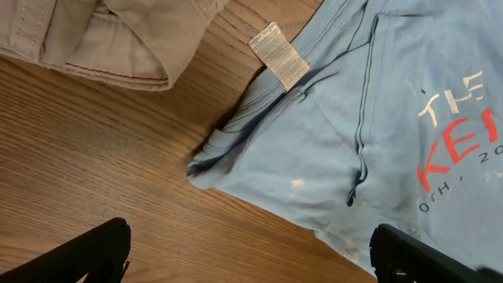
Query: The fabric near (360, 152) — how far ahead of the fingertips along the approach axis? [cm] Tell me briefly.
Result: Approximately 14.9 cm.
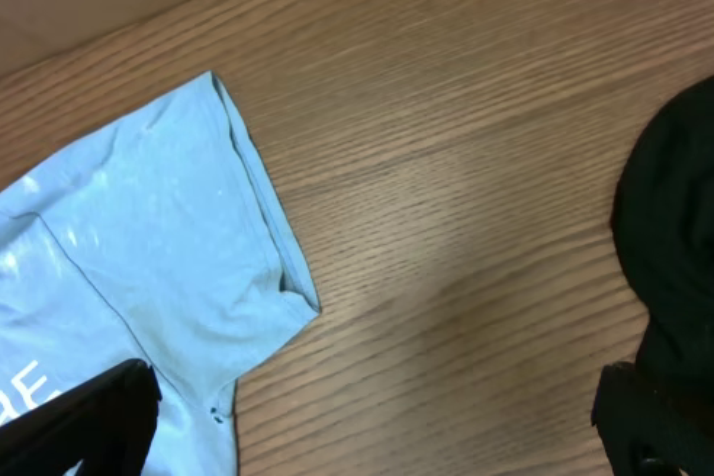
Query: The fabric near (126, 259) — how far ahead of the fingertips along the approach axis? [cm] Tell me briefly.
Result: Approximately 21.2 cm.
